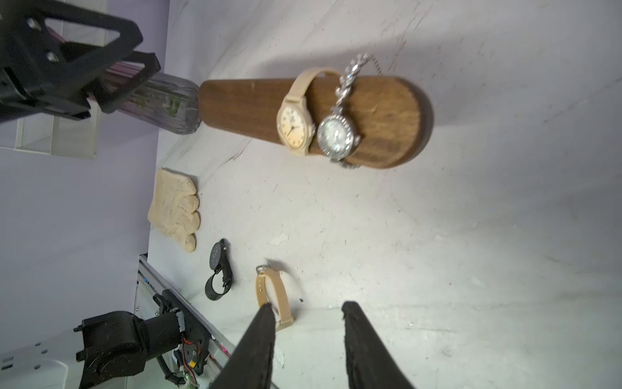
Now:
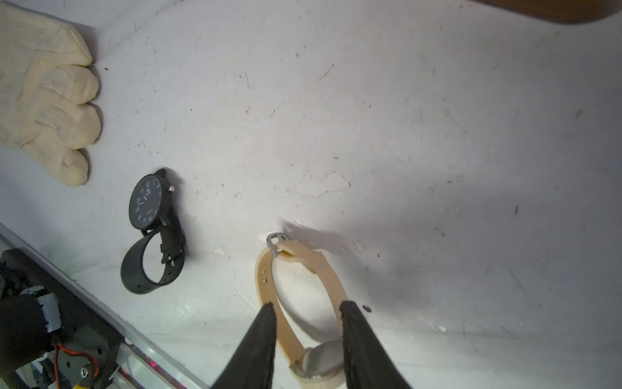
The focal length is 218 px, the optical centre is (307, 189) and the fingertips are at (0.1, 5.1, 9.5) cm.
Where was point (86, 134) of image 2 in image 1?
[194, 226]
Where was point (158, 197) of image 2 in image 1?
[219, 253]
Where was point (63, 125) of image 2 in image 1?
[186, 223]
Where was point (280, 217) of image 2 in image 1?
[265, 256]
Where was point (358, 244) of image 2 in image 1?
[294, 266]
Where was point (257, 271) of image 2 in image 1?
[255, 286]
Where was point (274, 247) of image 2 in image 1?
[258, 271]
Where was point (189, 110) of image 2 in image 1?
[231, 209]
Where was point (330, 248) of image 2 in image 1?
[284, 270]
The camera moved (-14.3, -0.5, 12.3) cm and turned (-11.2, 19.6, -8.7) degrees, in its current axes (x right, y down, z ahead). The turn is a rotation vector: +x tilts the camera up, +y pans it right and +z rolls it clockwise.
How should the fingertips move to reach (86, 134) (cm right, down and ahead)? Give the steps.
Same point in image 1: (194, 226)
Lens distortion: small, but non-square pixels can throw off triangulation
Estimated depth ≈ 19.3 cm
Right of the camera ≈ -19.6 cm
Down from the camera ≈ -4.6 cm
From the fingertips = (right, down, depth) - fingertips = (-19.6, -4.6, 19.3) - (0.1, 5.1, 9.5) = (-19.7, -9.7, 9.8) cm
Would closing now pinch that exact spot? no
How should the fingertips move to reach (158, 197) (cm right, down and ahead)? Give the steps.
Same point in image 1: (219, 253)
Lens distortion: small
Corrected for the turn = (219, 253) rotated by (11.2, -19.6, 8.7) degrees = (111, 195)
Parallax in x = 111 - 158 = -47 px
Pixels from centre = 111 - 307 = -196 px
Depth = (focal length * move right - pixels from centre * move ahead) / parallax = (218 * (-14.3) - (-196) * 12.3) / (-47) = (-3117.4 - (-2410.8)) / (-47) = -706.6 / (-47) = 15.0 cm
Right of the camera = (x - centre x) * depth / focal length = (158 - 307) * 15.0 / 218 = -10.3 cm
Down from the camera = (y - centre y) * depth / focal length = (197 - 189) * 15.0 / 218 = 0.6 cm
From the fingertips = (right, down, depth) - fingertips = (-10.3, 0.6, 15.0) - (0.1, 5.1, 9.5) = (-10.4, -4.5, 5.5) cm
Would closing now pinch that exact spot? no
